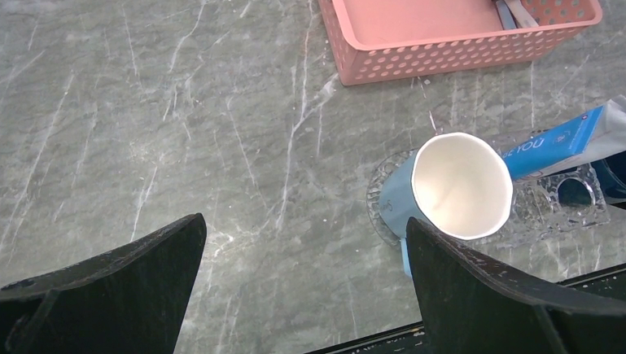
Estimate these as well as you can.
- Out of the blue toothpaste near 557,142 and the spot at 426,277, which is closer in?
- The spot at 426,277.
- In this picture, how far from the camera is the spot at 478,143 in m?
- 0.272 m.
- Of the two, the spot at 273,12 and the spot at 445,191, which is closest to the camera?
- The spot at 445,191.
